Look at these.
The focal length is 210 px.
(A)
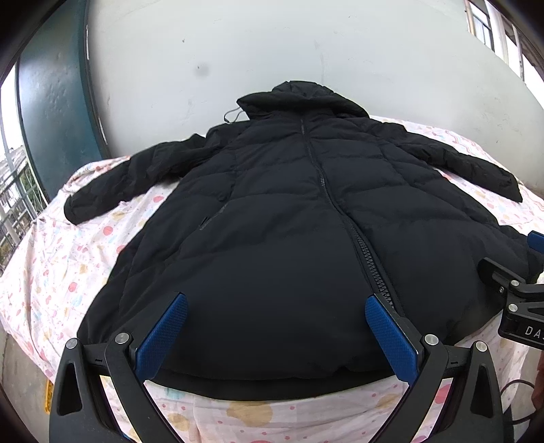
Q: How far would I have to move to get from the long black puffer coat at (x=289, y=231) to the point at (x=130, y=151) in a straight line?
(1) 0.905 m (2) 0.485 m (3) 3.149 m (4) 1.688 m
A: 1
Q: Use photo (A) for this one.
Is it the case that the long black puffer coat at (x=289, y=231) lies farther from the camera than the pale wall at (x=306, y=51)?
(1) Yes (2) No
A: 2
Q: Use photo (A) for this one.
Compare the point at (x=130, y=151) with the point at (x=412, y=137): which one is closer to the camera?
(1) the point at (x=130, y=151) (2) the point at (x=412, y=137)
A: 2
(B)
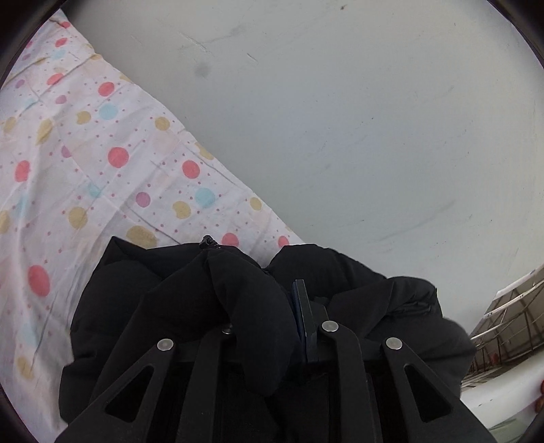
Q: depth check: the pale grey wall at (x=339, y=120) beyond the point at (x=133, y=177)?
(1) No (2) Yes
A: 2
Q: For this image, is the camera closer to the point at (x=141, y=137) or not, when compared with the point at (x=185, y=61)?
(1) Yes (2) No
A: 1
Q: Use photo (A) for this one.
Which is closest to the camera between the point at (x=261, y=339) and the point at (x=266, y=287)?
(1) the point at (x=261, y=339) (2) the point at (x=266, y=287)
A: 1
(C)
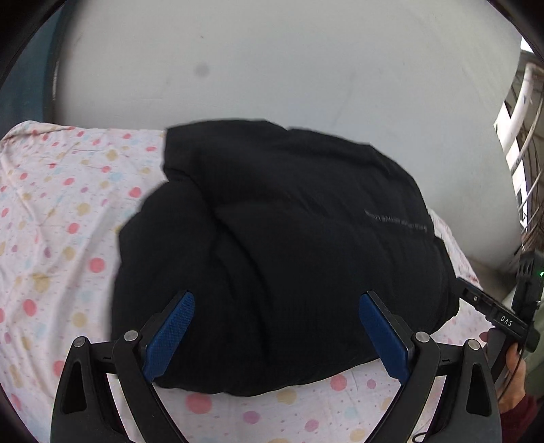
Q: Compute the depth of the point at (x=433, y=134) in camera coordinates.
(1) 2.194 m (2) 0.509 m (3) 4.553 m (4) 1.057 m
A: 2
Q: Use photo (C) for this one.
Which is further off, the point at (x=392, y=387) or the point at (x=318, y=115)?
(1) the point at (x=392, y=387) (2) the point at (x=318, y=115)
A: 2
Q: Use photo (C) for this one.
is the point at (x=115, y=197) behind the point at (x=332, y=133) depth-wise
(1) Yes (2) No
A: 2
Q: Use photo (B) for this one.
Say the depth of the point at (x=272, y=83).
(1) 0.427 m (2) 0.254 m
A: 2
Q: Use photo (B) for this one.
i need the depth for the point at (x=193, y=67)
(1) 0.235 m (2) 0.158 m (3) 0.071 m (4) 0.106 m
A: 1
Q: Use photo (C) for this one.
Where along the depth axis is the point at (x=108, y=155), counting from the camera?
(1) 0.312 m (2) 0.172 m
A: 1
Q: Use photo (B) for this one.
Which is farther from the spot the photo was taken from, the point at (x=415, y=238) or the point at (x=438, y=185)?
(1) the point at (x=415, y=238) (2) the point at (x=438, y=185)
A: 1
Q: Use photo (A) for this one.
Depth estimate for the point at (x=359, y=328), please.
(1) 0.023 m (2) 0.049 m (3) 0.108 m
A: 3
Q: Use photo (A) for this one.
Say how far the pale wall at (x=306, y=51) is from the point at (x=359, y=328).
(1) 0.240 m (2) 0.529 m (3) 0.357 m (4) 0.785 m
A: 4
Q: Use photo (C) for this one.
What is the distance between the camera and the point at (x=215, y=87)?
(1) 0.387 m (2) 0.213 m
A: 1
